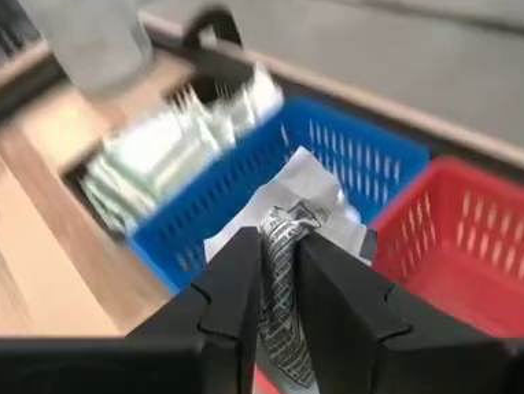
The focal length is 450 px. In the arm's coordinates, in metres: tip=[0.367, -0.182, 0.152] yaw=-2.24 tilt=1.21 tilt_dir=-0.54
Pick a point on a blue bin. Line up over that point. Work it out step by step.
Blue bin: pixel (373, 159)
Going straight down, the gripper lands at: (278, 245)
Offset right in the picture ≈ 0.042 m
Offset up in the picture ≈ 0.143 m
Picture right, in the arm's axes = (cos(yaw), sin(yaw)) = (cos(-2.24), sin(-2.24)) = (-0.620, -0.784)
Picture up, in the arm's axes = (-sin(yaw), cos(yaw)) = (0.784, -0.620)
Move = offset right × picture right + offset up × picture up = 0.042 × (-0.620, -0.784) + 0.143 × (0.784, -0.620) = (0.086, -0.122) m
Target = tip + move = (0.367, -0.182) + (0.086, -0.122) = (0.453, -0.304) m
Distance to move = √(0.086² + (-0.122)²) = 0.149 m
Already lined up (within 0.02 m)? 0.149 ≥ 0.02, so no
